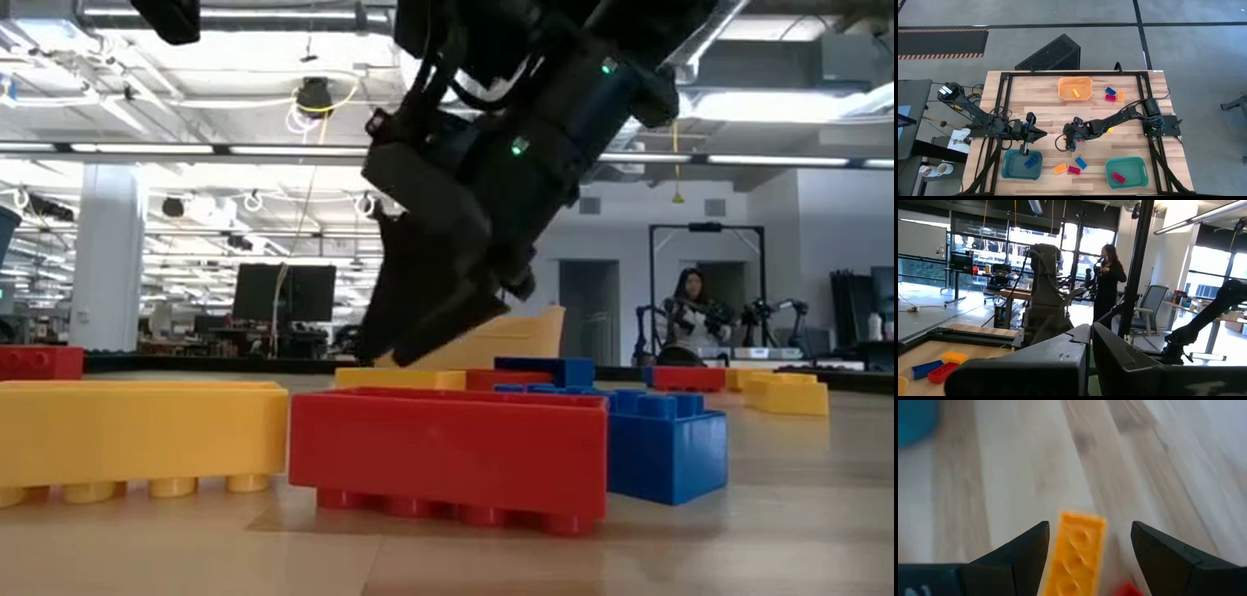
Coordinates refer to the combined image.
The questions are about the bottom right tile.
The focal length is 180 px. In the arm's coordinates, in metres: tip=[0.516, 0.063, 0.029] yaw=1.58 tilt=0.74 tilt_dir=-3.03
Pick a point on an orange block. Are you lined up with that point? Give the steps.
Orange block: at (1075, 558)
Going straight down, the gripper lands at: (1091, 528)
Error right in the image ≈ -0.010 m
Error up in the image ≈ -0.018 m
Image right, in the arm's axes = (cos(yaw), sin(yaw)) = (cos(1.58), sin(1.58)) = (-0.009, 1.000)
Image up, in the arm's axes = (-sin(yaw), cos(yaw)) = (-1.000, -0.009)
Move = error right · image right + error up · image up = -0.010 · (-0.009, 1.000) + (-0.018) · (-1.000, -0.009) = (0.018, -0.010) m
Target = tip + move = (0.516, 0.063) + (0.018, -0.010) = (0.534, 0.053) m
Length of the move = √(0.018² + (-0.010)²) = 0.021 m
Lined up (within 0.02 m)? 0.021 ≥ 0.02, so no
